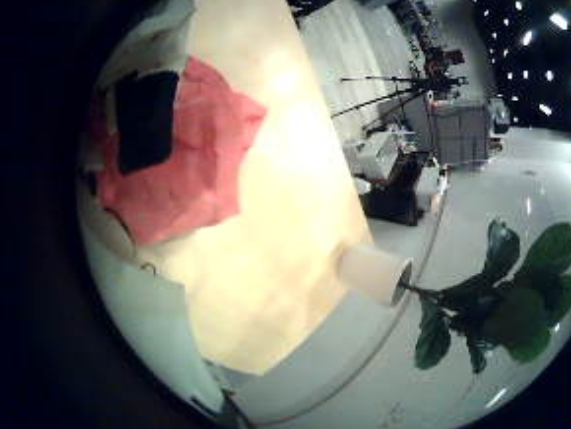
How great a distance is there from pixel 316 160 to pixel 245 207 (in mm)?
212

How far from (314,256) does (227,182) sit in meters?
0.307

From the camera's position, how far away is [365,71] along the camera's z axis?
1148mm

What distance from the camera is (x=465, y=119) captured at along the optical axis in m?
0.506

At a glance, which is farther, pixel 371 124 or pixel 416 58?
pixel 416 58

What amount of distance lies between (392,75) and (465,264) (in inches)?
121.10

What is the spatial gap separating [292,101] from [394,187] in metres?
1.047

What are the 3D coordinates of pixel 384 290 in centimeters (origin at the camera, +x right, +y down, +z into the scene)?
(24.8, 22.7, 33.2)

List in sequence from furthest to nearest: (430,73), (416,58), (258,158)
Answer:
(416,58)
(430,73)
(258,158)

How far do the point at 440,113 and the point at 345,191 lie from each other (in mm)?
1762

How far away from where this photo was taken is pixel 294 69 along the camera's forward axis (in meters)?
0.276

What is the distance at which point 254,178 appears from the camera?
0.322 m

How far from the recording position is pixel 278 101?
29.2 cm

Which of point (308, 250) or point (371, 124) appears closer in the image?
point (308, 250)

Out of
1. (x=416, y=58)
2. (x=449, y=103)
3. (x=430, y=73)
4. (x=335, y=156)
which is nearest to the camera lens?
(x=335, y=156)

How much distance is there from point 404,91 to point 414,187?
2.568ft

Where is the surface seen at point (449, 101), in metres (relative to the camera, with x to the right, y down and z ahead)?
(1.767, -1.258, 0.610)

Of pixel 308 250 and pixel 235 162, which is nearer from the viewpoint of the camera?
pixel 235 162

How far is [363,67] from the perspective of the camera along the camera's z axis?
44.15 inches

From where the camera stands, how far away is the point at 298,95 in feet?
0.994

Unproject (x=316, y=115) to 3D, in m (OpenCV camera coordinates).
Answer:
(0.065, -0.264, 0.336)

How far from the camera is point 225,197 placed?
29.4 centimetres

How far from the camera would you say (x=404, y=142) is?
3.541 feet
